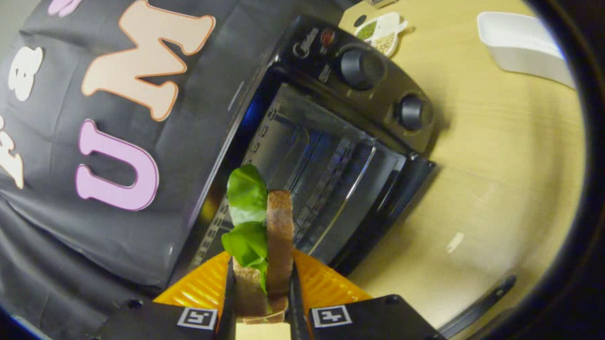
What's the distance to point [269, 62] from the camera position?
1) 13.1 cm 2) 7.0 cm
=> 1
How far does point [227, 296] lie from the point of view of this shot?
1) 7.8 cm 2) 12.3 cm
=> 1
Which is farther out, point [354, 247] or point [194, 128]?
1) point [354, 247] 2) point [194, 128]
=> 2
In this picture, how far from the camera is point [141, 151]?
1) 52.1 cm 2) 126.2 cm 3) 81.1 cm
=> 1
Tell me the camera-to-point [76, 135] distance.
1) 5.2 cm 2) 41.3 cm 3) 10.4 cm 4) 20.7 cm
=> 2
